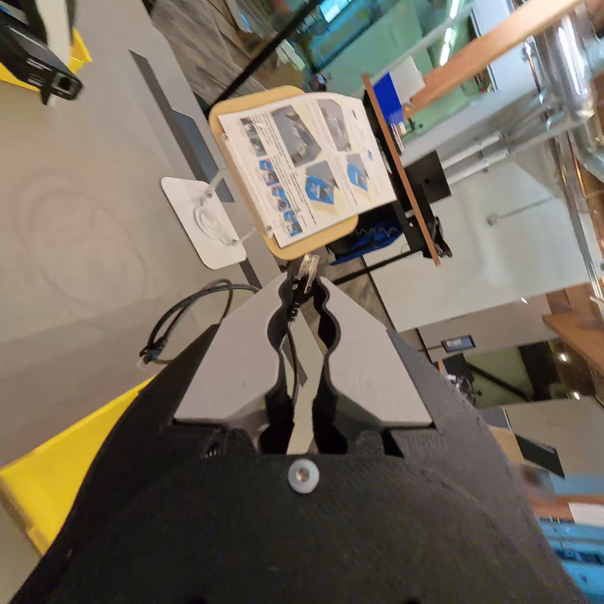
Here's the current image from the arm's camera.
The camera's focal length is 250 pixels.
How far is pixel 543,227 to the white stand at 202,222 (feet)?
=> 16
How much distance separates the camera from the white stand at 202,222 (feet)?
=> 2
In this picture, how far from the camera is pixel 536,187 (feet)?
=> 12
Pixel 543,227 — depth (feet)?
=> 12
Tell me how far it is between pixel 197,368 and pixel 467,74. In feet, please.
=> 10
